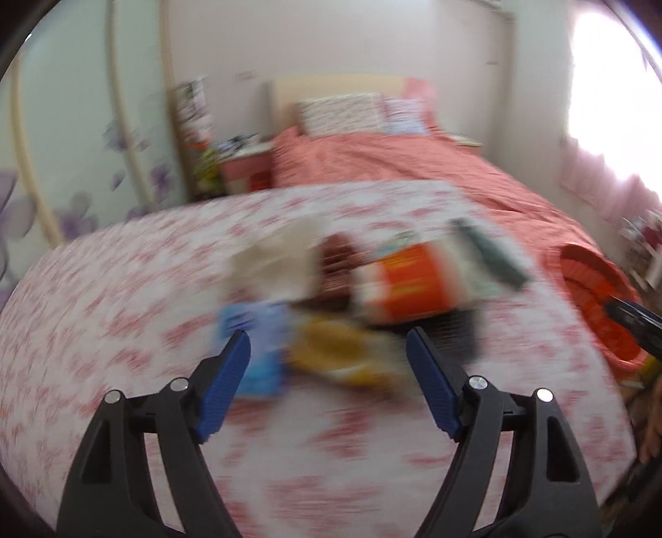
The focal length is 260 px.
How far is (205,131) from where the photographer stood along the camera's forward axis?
166.2cm

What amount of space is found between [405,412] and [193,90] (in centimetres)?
226.1

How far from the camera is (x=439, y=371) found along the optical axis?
79mm

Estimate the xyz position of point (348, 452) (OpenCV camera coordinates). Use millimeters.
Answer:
(12, 119, 135)

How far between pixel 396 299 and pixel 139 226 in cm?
47.9

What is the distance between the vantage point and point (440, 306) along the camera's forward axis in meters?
0.158

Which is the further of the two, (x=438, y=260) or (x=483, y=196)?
(x=483, y=196)

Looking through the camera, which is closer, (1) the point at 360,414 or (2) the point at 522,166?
(1) the point at 360,414

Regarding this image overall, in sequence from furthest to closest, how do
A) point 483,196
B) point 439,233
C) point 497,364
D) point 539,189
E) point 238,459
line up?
point 539,189
point 483,196
point 439,233
point 497,364
point 238,459

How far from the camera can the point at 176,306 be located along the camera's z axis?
23.5 centimetres

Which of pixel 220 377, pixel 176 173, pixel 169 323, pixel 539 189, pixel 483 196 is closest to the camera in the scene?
pixel 220 377

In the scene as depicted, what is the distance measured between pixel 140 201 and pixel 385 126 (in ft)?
6.262

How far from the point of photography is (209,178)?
6.225ft

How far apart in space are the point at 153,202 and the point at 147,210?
73mm

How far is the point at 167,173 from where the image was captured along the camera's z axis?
1560mm

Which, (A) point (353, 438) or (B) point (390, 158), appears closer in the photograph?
(A) point (353, 438)

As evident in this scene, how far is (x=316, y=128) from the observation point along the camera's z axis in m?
1.725

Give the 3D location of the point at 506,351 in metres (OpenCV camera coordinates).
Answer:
(0.158, 0.072, 0.179)

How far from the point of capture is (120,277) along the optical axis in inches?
10.77

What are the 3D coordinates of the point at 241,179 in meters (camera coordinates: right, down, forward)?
(-0.691, -0.707, 1.809)

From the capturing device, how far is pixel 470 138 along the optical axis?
2.237 meters

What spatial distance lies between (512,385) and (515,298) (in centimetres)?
10.9

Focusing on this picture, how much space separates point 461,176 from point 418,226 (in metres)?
1.131
